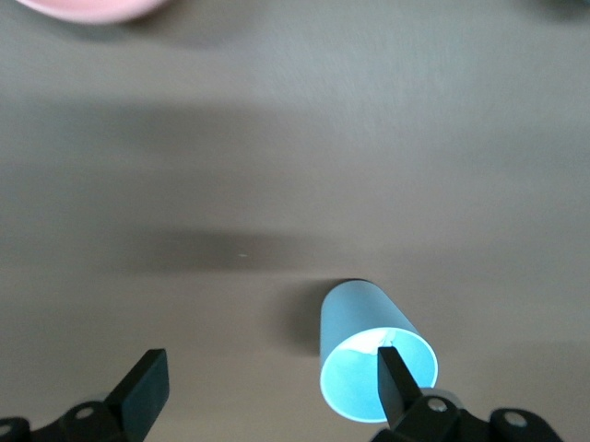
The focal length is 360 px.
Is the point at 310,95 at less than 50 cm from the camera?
yep
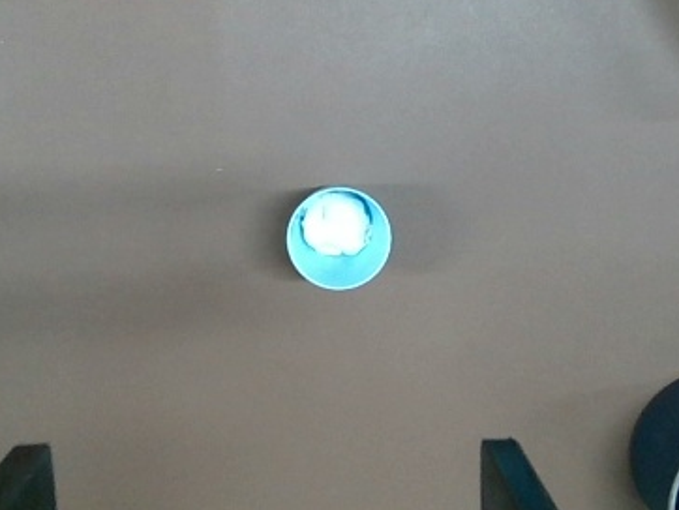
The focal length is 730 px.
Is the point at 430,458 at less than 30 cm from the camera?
nope
